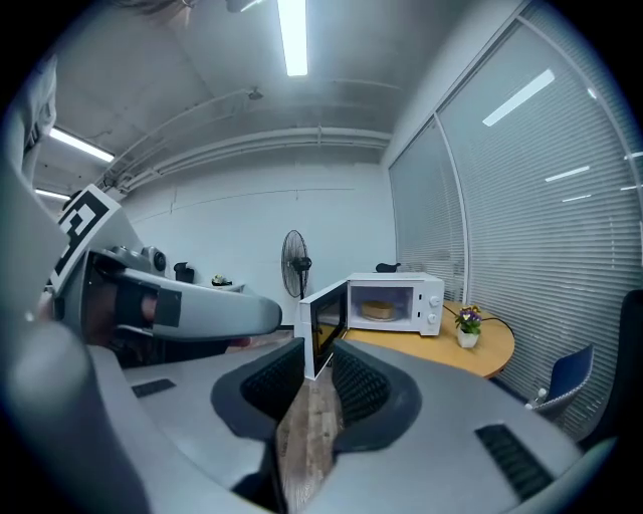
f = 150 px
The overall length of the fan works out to 846 mm.
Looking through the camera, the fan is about 1690 mm away.
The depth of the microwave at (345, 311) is 655 mm.
